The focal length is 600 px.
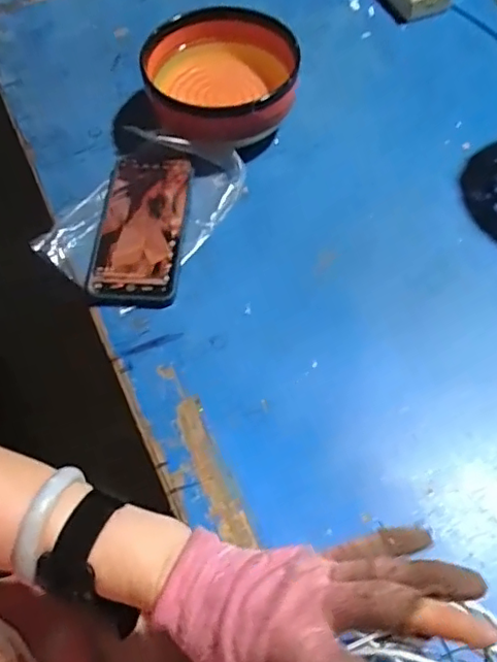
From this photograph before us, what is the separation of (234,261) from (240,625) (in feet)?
1.037

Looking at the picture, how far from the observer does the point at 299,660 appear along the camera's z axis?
28.3 cm

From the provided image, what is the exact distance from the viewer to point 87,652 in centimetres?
46.2

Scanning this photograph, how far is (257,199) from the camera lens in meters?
0.574

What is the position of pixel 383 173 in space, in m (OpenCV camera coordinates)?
(0.130, -0.152, 0.588)

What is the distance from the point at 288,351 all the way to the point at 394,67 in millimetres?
417

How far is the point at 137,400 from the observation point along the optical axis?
1.563 ft

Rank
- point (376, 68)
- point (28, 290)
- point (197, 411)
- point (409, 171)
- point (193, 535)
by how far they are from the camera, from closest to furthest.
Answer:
point (193, 535) → point (197, 411) → point (409, 171) → point (376, 68) → point (28, 290)

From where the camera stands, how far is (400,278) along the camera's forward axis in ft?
1.709

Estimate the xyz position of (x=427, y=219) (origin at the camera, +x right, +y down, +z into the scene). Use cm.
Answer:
(16.4, -10.2, 55.8)

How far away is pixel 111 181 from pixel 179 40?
16.6 cm

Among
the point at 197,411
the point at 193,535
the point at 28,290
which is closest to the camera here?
the point at 193,535

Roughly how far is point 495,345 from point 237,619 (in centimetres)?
30.5

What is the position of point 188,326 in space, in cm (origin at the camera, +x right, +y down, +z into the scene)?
(-5.1, -0.4, 50.3)

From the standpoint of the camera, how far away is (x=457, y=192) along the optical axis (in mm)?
576

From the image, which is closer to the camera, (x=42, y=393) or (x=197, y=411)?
(x=197, y=411)

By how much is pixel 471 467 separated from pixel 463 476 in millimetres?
10

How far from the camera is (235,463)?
17.30 inches

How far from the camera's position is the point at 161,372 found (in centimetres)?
48.3

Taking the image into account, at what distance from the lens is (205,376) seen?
48.0 centimetres

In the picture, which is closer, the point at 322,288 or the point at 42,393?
the point at 322,288

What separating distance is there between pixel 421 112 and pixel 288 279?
1.141 feet

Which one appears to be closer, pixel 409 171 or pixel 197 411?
pixel 197 411
